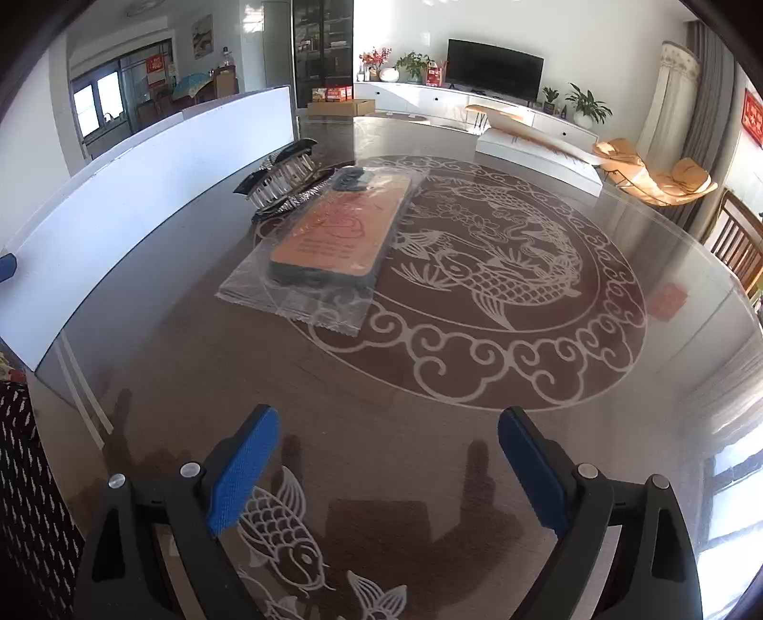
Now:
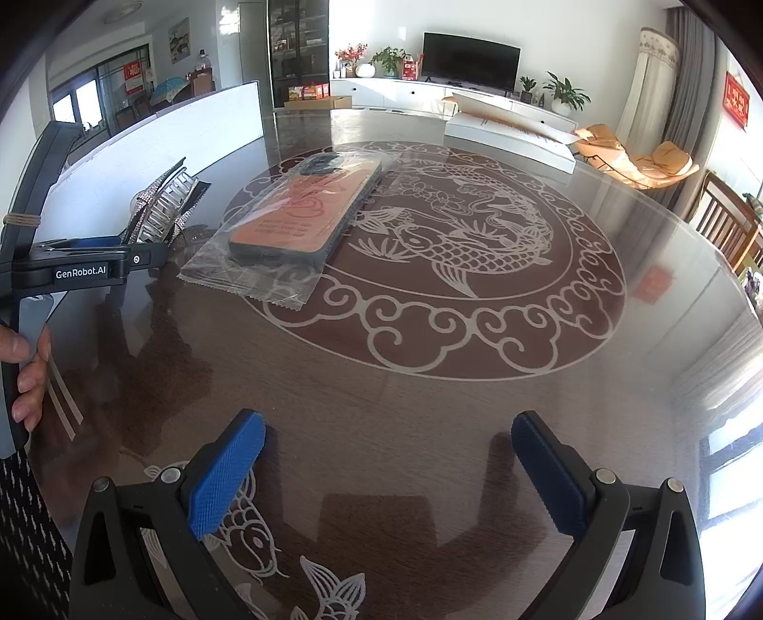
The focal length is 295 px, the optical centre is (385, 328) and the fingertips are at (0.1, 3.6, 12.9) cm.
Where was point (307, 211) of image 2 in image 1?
[347, 231]
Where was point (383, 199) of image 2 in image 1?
[422, 221]
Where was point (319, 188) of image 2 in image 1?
[355, 206]
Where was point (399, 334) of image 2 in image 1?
[443, 364]
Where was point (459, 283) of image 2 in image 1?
[497, 314]
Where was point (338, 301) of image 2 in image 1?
[384, 328]
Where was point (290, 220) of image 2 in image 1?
[331, 240]
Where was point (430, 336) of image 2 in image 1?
[471, 368]
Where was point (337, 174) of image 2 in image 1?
[372, 192]
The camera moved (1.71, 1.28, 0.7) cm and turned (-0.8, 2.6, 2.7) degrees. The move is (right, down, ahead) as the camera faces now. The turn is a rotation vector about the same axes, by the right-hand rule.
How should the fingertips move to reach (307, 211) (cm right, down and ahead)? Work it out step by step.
Same point in image 1: (347, 231)
Lens distortion: too large to triangulate
Estimated depth ≈ 19.4 cm
Right of the camera ≈ -5.6 cm
Down from the camera ≈ -8.4 cm
Offset = (right, down, depth) − fingertips = (-5.6, -8.4, 19.4) − (0.1, 3.6, 12.9) = (-5.7, -12.0, 6.5) cm
If I closed now, would that point be between the fingertips? no
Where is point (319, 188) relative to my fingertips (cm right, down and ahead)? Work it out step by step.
Same point in image 1: (355, 206)
Lens distortion: too large to triangulate
Estimated depth ≈ 21.6 cm
Right of the camera ≈ -5.4 cm
Down from the camera ≈ -11.3 cm
Offset = (right, down, depth) − fingertips = (-5.4, -11.3, 21.6) − (0.1, 3.6, 12.9) = (-5.5, -14.9, 8.7) cm
If I closed now, would that point be between the fingertips? no
